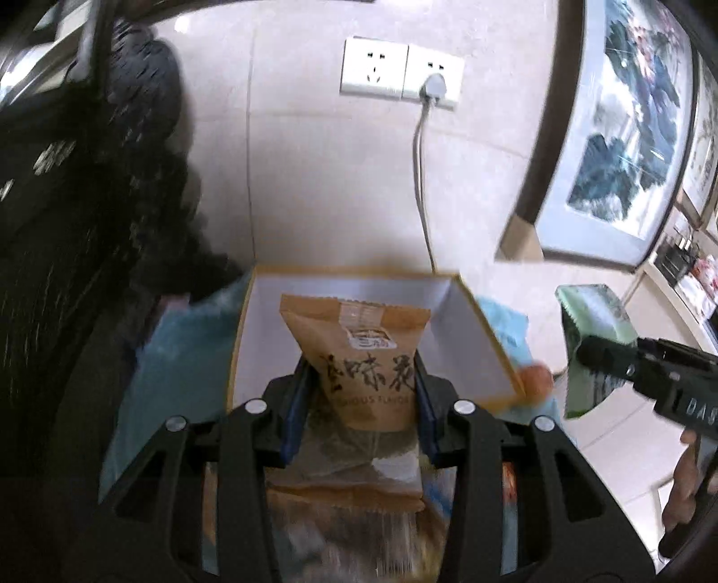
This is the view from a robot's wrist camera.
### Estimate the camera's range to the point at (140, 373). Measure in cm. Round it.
32 cm

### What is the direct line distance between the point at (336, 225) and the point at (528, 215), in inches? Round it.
14 in

